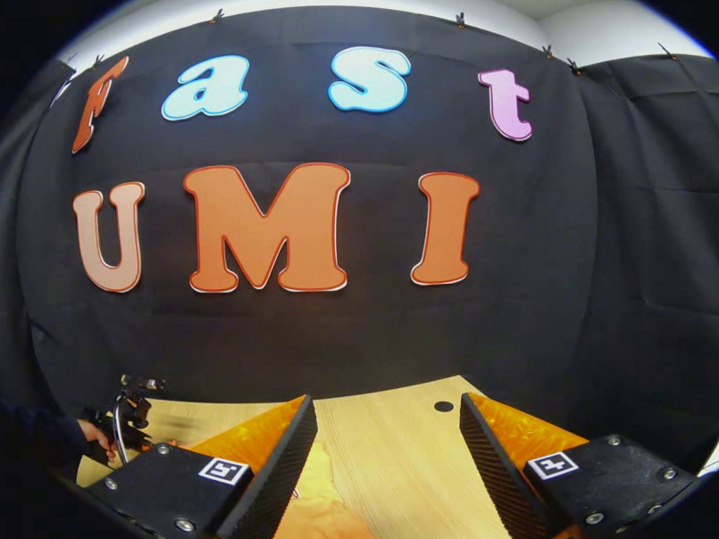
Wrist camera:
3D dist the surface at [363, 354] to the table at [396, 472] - 31.9 cm.
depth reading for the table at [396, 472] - 38.0 cm.
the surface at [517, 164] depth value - 66.4 cm.
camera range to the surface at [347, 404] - 62.9 cm.
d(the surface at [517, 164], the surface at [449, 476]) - 85.7 cm.
